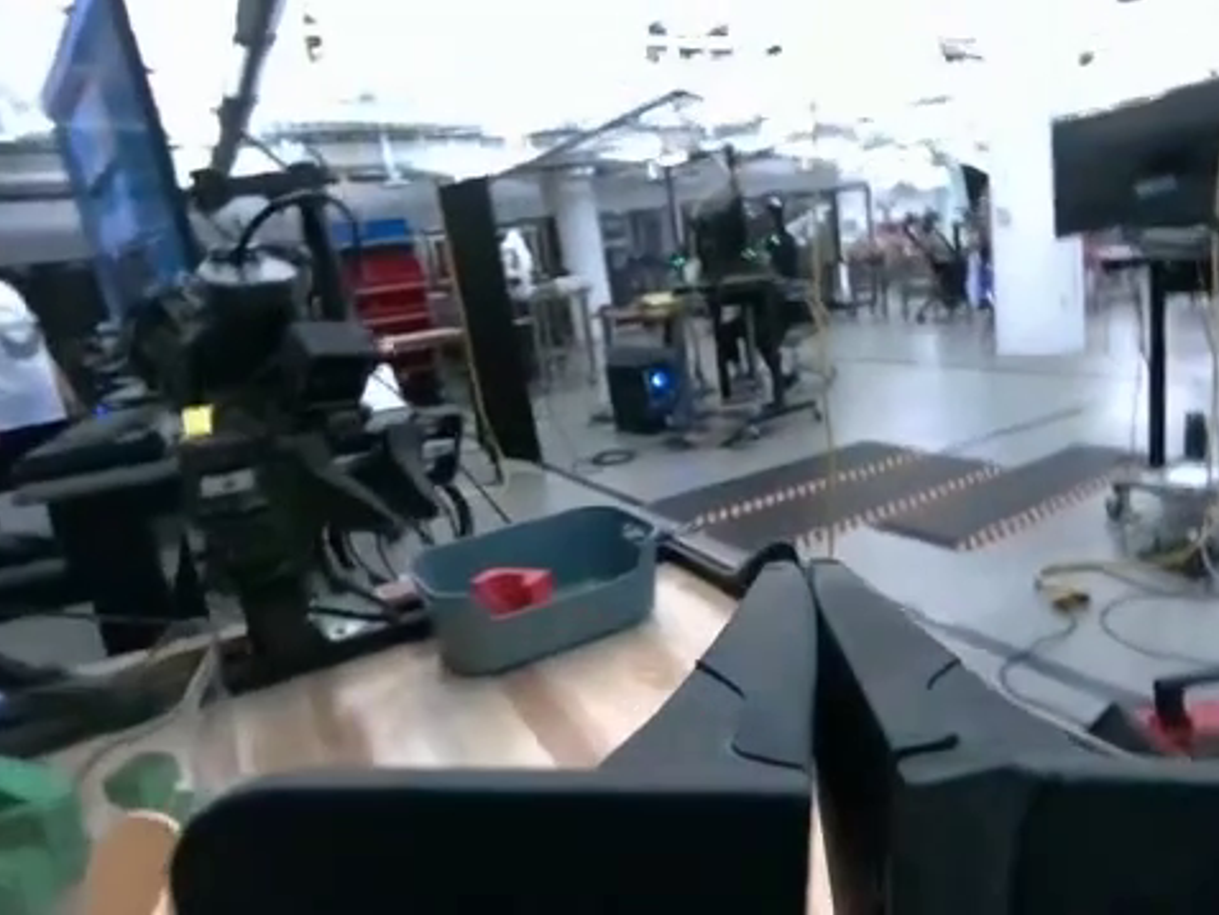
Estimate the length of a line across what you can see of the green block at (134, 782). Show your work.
True size ≈ 4.6 cm
Edge pixels: (106, 782), (177, 782)
Size in pixels = 177 - 106 = 71 px
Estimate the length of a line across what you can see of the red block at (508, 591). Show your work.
True size ≈ 6.7 cm
Edge pixels: (474, 591), (550, 591)
Size in pixels = 550 - 474 = 76 px
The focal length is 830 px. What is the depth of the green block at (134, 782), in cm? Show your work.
Distance = focal length × true size / size in pixels = 830 × 4.6 / 71 = 53.8 cm
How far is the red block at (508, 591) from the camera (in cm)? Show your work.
Distance = focal length × true size / size in pixels = 830 × 6.7 / 76 = 73.2 cm
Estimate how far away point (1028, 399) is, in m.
5.409
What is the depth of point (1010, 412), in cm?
523.1
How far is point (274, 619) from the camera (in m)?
0.713
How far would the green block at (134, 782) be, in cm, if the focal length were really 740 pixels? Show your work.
Distance = focal length × true size / size in pixels = 740 × 4.6 / 71 = 47.9 cm
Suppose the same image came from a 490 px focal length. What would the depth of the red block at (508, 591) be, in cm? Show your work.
Distance = focal length × true size / size in pixels = 490 × 6.7 / 76 = 43.2 cm
